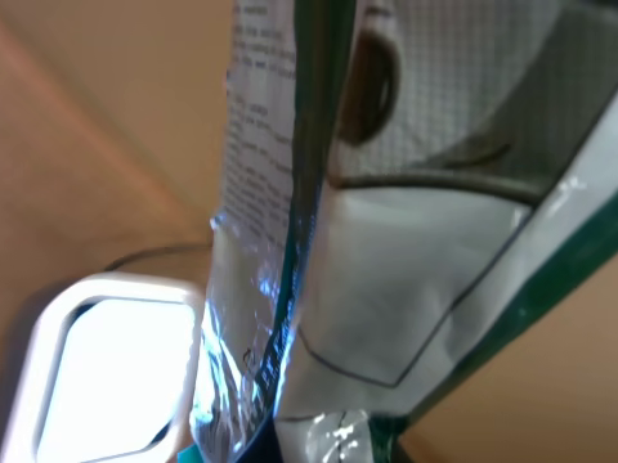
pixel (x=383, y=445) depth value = 59 mm.
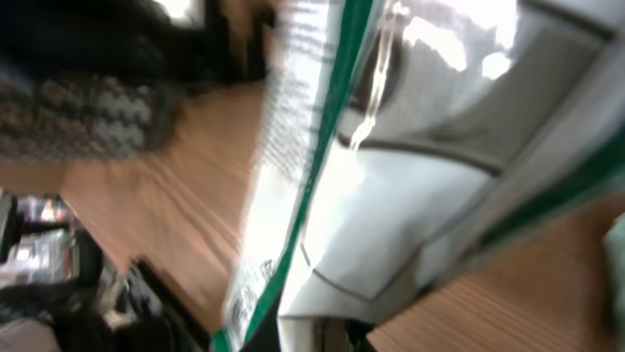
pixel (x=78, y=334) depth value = 323 mm.
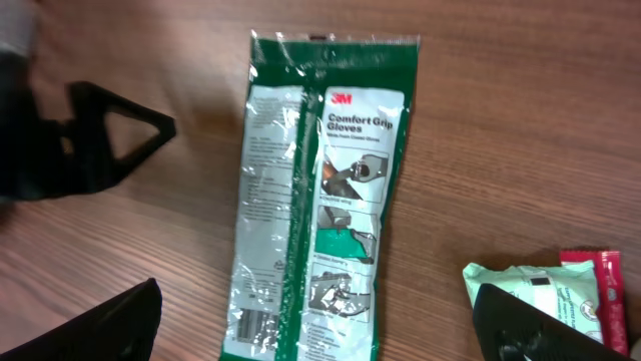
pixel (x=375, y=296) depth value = 251 mm.
